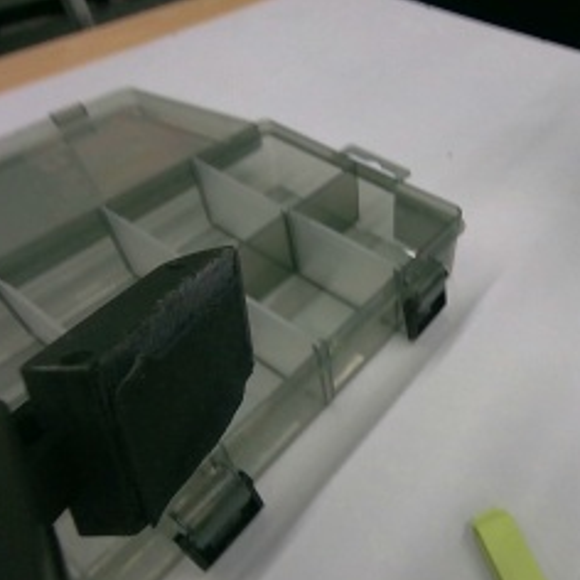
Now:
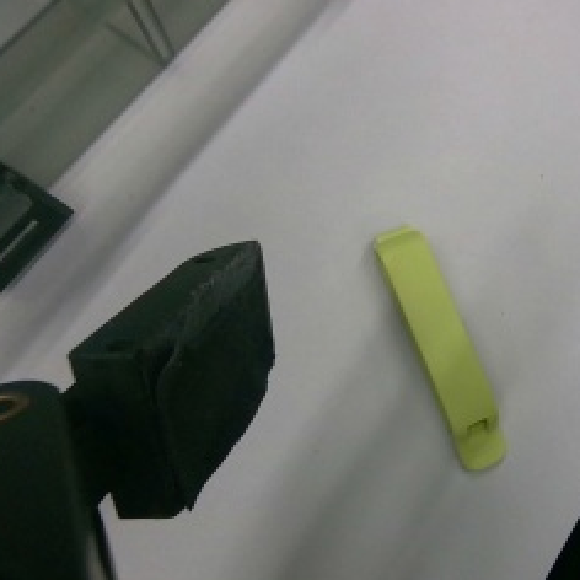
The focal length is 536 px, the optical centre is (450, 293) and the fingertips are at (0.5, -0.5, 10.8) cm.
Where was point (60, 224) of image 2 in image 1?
[252, 516]
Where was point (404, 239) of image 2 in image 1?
[495, 516]
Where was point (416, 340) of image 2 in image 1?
out of view
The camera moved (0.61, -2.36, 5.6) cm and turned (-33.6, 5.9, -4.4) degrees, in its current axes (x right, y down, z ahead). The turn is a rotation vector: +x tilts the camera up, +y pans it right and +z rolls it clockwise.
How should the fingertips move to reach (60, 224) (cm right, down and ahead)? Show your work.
Same point in image 1: (252, 516)
Lens distortion: small
Without the rotation = (252, 516) rotated by (33.6, -5.9, 4.4) degrees = (194, 173)
Disparity in x = 194 - 60 = 134 px
Pixels from centre = 194 - 450 = -256 px
Depth = (focal length * move right - pixels from centre * move ahead) / disparity = (536 * 0.61 - (-256) * 5.6) / 134 = (326.96 - (-1433.6)) / 134 = 1760.56 / 134 = 13.1 cm
Right of the camera: about -9.7 cm
Down from the camera: about -1.7 cm
From the fingertips = (right, down, depth) - fingertips = (-9.7, -1.7, 13.1) - (0.5, -0.5, 10.8) = (-10.2, -1.2, 2.3) cm
If I closed now, would that point be between the fingertips? no
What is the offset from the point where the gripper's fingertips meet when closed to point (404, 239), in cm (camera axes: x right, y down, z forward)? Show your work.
Same point in image 1: (495, 516)
Lens distortion: small
Without the rotation = (495, 516) rotated by (33.6, -5.9, 4.4) degrees = (433, 189)
Disparity in y = 189 - 239 = -50 px
Pixels from centre = 189 - 293 = -104 px
Depth = (focal length * move down - pixels from centre * move ahead) / disparity = (536 * (-2.36) - (-104) * 5.6) / (-50) = (-1264.96 - (-582.4)) / (-50) = -682.56 / (-50) = 13.7 cm
Right of the camera = (x - centre x) * depth / focal length = (404 - 450) * 13.7 / 536 = -1.2 cm
Down from the camera = (y - centre y) * depth / focal length = (239 - 293) * 13.7 / 536 = -1.4 cm
From the fingertips = (right, down, depth) - fingertips = (-1.2, -1.4, 13.7) - (0.5, -0.5, 10.8) = (-1.7, -0.9, 2.9) cm
If I closed now, would that point be between the fingertips? no
